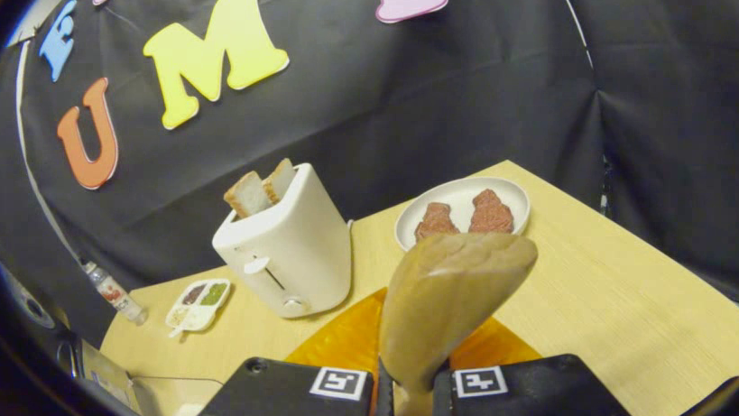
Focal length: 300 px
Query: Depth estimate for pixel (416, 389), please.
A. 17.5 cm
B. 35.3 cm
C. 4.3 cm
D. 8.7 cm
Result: D. 8.7 cm
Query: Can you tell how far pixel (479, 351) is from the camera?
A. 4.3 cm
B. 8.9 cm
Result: B. 8.9 cm
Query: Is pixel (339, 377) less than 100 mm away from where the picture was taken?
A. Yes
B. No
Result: A. Yes
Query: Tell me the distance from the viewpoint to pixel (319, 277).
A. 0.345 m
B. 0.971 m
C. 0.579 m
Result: A. 0.345 m
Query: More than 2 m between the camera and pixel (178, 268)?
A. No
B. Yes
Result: A. No
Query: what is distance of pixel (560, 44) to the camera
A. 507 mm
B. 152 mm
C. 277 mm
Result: A. 507 mm
